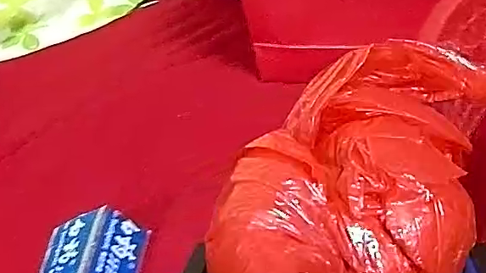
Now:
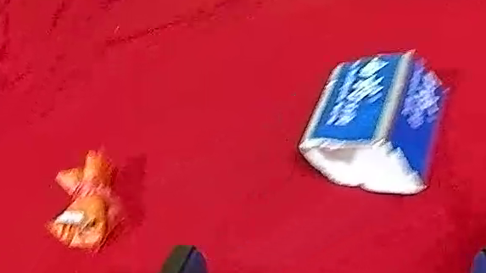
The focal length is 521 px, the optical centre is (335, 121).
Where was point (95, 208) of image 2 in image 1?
out of view
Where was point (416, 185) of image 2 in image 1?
out of view
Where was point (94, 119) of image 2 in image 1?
out of view
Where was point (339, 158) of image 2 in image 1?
out of view
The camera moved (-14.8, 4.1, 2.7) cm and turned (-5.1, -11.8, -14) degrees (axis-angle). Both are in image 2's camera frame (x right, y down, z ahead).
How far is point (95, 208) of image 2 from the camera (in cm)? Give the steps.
Same point in image 1: out of view, so can't triangulate
Depth by eye ≈ 33.5 cm
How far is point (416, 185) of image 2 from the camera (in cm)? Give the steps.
Same point in image 1: out of view, so can't triangulate
Depth by eye ≈ 30.5 cm
